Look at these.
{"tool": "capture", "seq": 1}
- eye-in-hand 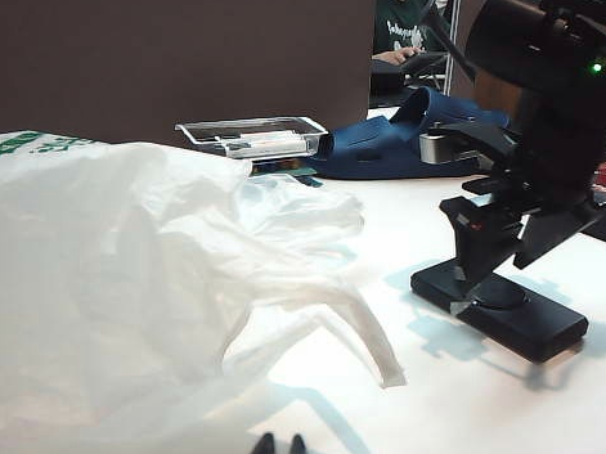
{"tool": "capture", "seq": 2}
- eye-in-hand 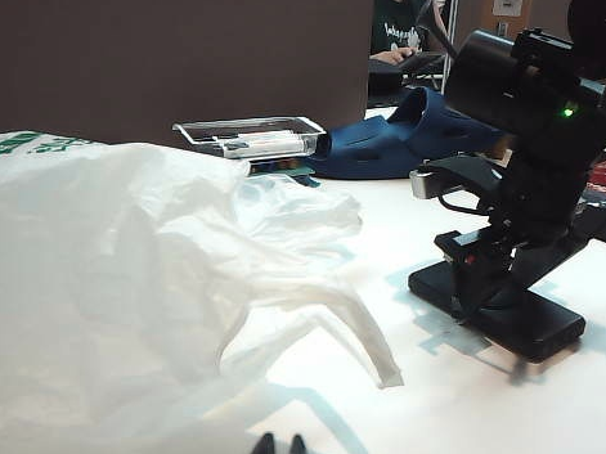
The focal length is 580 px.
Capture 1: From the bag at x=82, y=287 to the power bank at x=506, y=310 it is 12.7 inches.
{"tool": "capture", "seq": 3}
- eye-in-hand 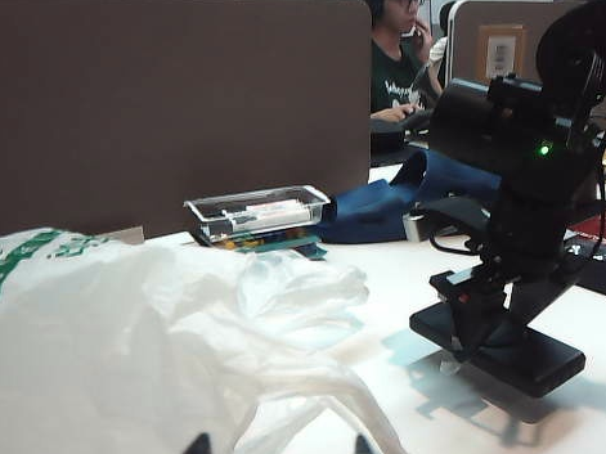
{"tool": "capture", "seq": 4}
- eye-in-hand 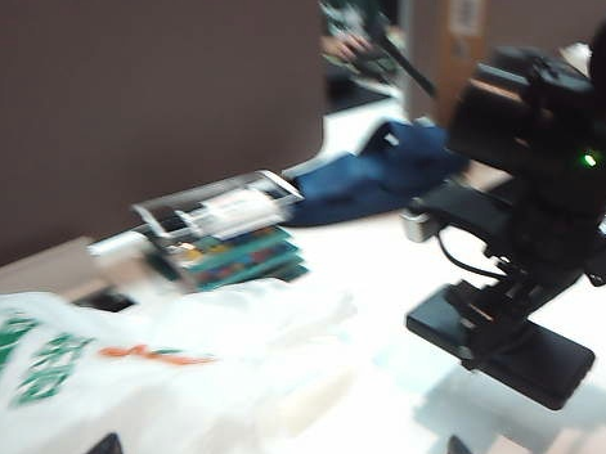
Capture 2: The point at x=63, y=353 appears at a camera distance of 12.4 inches.
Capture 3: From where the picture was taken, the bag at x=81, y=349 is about 13.1 inches away.
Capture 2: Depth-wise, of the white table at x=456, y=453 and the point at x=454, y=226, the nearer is the white table at x=456, y=453.
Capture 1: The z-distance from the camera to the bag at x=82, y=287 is 12.4 inches.
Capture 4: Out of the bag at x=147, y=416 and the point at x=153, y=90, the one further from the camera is the point at x=153, y=90.
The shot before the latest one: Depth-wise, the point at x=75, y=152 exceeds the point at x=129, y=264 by 15.9 inches.
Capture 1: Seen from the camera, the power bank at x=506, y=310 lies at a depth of 18.4 inches.
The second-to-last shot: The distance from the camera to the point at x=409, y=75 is 87.0 inches.
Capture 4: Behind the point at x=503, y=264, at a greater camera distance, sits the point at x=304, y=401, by 4.2 inches.
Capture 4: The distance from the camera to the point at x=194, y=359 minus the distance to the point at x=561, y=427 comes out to -5.0 inches.
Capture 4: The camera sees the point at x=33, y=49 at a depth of 24.9 inches.
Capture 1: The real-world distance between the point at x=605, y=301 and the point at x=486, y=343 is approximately 5.7 inches.
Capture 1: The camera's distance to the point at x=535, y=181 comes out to 16.1 inches.
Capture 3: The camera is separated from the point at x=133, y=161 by 31.1 inches.
